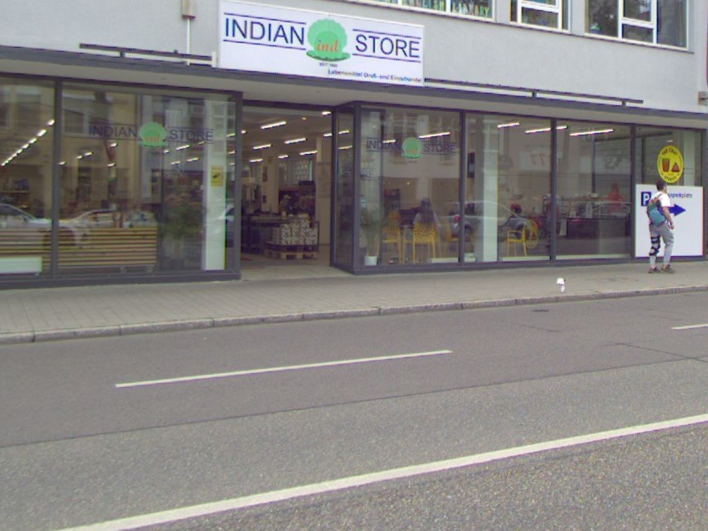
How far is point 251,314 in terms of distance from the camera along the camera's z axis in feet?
33.8

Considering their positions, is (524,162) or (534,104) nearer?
(534,104)

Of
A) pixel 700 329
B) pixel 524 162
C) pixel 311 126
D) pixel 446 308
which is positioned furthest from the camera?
pixel 311 126

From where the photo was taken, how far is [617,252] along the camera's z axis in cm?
1725

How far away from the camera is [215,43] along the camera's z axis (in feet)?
40.2

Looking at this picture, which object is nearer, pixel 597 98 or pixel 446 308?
pixel 446 308

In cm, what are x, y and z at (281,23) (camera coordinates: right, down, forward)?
(-111, -359, 1264)

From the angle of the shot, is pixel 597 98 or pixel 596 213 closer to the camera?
pixel 597 98

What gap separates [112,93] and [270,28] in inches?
194

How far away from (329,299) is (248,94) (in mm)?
5223

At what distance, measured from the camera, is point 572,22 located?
16.3 m

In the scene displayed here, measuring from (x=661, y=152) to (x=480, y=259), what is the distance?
536 centimetres

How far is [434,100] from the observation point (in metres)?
15.1

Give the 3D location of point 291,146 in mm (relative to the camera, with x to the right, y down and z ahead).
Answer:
(-2259, -4203, 30412)

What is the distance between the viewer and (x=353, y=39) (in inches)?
518

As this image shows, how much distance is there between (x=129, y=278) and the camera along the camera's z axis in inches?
504

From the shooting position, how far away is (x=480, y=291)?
11.9 meters

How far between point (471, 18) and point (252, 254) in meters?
6.16

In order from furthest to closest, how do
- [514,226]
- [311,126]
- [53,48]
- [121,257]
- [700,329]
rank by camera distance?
[311,126] > [514,226] > [121,257] > [53,48] > [700,329]

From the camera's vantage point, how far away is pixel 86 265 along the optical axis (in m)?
13.0

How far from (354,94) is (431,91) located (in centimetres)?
139

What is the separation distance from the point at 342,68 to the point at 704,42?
917 centimetres

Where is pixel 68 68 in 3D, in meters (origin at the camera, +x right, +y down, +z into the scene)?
(-4.14, -2.78, 12.34)
